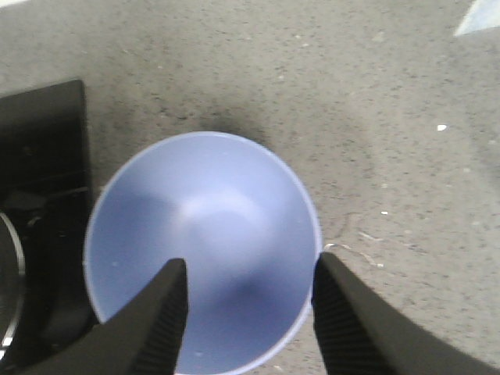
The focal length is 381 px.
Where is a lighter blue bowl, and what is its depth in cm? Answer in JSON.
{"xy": [201, 248], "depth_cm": 30.0}
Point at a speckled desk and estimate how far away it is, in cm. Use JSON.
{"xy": [390, 117], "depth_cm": 31.5}
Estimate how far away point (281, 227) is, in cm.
28.0
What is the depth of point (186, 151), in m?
0.280
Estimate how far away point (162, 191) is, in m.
0.300
